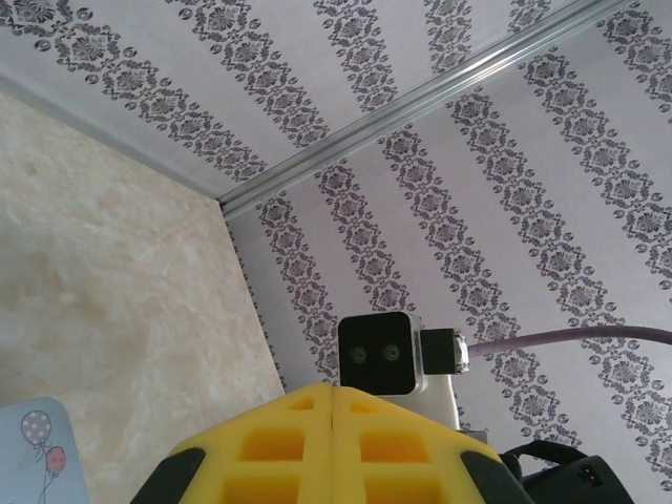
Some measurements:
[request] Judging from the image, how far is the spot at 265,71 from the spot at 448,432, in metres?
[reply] around 0.581 m
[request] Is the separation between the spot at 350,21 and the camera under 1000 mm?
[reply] yes
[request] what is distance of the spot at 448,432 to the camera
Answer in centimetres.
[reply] around 7.0 cm
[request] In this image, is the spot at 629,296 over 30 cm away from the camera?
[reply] yes
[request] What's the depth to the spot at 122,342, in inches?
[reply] around 15.3 in
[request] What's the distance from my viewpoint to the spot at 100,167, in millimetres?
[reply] around 479 mm
